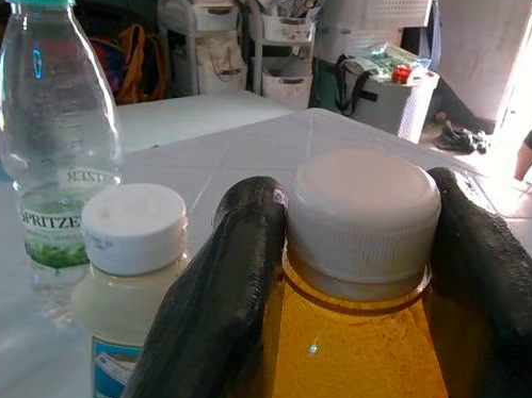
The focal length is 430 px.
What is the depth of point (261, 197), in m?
0.081
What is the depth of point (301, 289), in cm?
7.9
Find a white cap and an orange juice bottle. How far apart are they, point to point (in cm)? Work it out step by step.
White cap: at (363, 205), depth: about 7.2 cm
Orange juice bottle: at (358, 366), depth: about 8.1 cm
Difference in the image plane: about 3.1 cm
Depth difference = 8.1 - 7.2 = 0.9 cm
Straight-line distance = sqrt(difference in the image plane^2 + depth difference^2) = sqrt(3.1^2 + 0.9^2) = 3.2 cm
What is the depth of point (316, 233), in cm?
7.4
